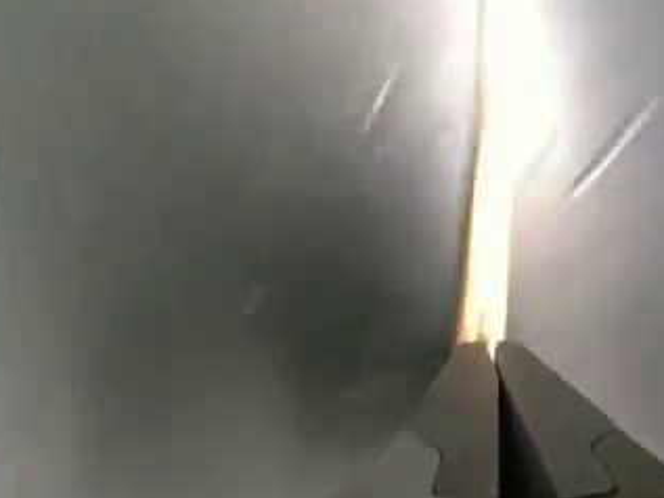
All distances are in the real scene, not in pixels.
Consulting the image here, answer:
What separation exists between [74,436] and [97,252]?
0.107 feet

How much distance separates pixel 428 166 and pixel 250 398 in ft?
0.169

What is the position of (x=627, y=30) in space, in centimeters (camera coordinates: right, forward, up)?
(5.2, 11.6, 3.9)

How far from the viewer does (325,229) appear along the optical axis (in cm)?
12.0

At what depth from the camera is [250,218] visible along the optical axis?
0.394 ft

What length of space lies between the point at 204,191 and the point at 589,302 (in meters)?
0.071

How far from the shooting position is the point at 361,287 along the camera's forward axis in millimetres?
120

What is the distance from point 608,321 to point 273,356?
6.1 centimetres

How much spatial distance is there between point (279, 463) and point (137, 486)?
0.083 ft

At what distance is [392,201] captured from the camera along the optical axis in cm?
11.9

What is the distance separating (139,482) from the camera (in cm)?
12.4

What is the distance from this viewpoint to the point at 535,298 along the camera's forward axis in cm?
11.9

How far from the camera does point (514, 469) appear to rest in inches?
3.07

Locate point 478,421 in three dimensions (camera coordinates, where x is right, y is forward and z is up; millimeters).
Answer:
(16, 74, -19)

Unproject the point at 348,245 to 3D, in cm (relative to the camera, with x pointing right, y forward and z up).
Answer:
(0.3, 12.0, 0.1)

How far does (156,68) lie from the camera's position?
0.390 ft

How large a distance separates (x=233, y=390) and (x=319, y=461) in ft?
0.066

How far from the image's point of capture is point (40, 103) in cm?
12.0
